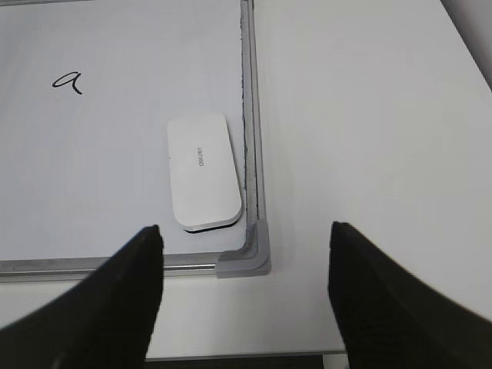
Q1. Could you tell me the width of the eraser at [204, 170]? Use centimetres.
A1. Approx. 6.4 cm

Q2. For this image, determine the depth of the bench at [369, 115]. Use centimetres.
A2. Approx. 41.9 cm

